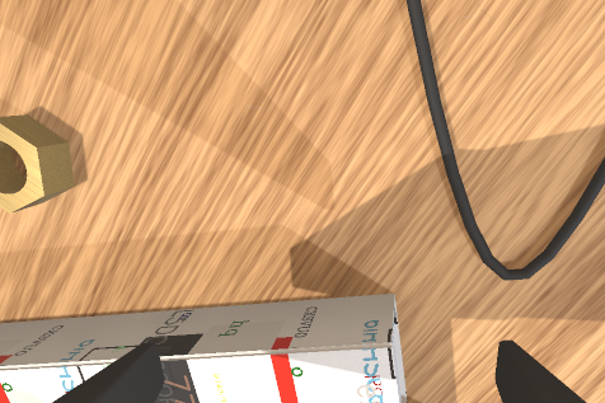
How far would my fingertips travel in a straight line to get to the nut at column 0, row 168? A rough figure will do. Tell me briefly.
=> The fingertips are 13cm from the nut at column 0, row 168.
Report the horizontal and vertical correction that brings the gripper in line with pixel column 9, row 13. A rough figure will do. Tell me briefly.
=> Translate 10cm to the left and 8cm up.
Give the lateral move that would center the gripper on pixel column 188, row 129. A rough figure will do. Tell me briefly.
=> 5cm to the left, approximately.
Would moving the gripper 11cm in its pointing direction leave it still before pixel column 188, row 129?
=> no
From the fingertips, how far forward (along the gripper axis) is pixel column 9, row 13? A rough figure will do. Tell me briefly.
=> 6cm from the fingertips.
